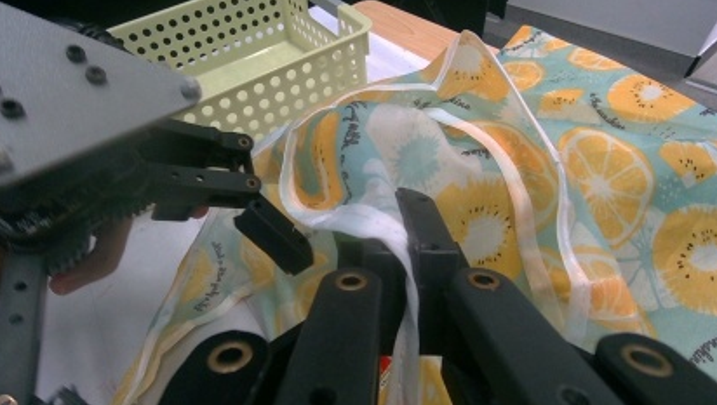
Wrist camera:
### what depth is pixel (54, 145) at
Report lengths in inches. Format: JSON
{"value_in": 4.0}

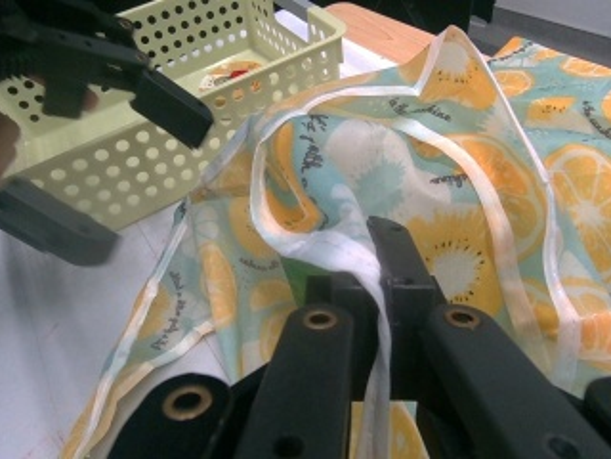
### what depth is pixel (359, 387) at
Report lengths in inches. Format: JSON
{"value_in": 3.2}

